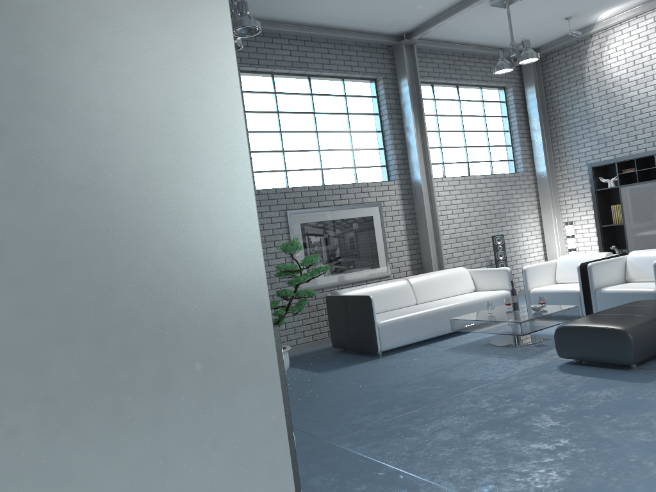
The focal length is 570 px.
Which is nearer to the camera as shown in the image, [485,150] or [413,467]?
[413,467]

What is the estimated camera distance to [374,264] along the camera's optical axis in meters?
7.65

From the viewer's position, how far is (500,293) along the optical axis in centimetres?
696

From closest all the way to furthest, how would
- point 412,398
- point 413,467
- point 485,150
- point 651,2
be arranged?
1. point 413,467
2. point 412,398
3. point 651,2
4. point 485,150

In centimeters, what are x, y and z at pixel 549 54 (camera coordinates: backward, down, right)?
(-945, -318, 368)

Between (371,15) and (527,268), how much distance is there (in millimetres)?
3665

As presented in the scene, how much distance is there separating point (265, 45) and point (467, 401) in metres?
4.97

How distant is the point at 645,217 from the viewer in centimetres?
786

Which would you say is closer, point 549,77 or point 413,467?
point 413,467

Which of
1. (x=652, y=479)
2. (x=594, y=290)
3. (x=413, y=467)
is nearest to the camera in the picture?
(x=652, y=479)

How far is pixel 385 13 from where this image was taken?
23.2ft

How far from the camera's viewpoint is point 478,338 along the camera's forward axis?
6225 mm

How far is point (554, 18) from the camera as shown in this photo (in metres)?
8.10

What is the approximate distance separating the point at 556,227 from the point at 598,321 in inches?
212

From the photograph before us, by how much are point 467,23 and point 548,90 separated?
2522 millimetres

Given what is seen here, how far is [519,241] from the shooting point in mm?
9340

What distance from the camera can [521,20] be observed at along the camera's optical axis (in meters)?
8.00

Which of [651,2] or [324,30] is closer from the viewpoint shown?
[324,30]

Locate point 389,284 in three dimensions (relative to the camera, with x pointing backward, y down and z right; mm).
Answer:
(-6855, 460, 738)

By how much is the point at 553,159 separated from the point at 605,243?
6.07 feet

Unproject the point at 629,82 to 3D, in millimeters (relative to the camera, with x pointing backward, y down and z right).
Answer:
(-8414, -2424, 4464)

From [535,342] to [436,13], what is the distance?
4.34 meters

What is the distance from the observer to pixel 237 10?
4.83 metres
